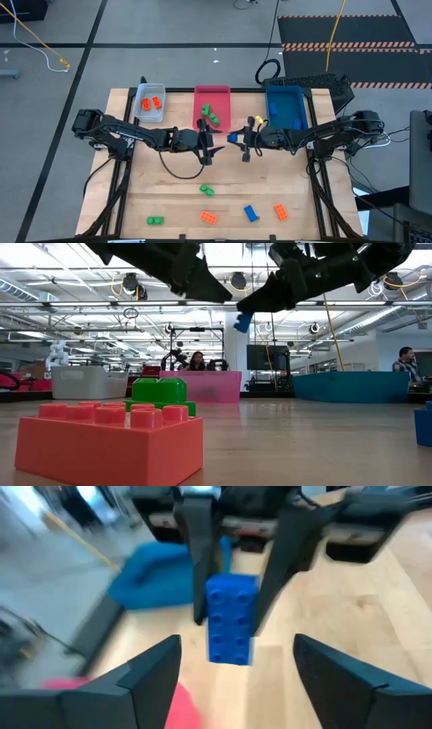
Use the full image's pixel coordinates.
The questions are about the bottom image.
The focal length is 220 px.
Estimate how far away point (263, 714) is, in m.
0.26
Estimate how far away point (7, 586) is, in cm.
355.7
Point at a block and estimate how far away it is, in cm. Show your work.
Location: (231, 621)
Endpoints: (225, 662), (233, 574)
Apparent span = sqrt((233 - 225)^2 + (662 - 574)^2) = 88 px
Real span ≈ 6.2 cm
Depth = focal length * real span / apparent span = 220 * 6.2 / 88 = 15.5 cm
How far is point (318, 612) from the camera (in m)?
0.33
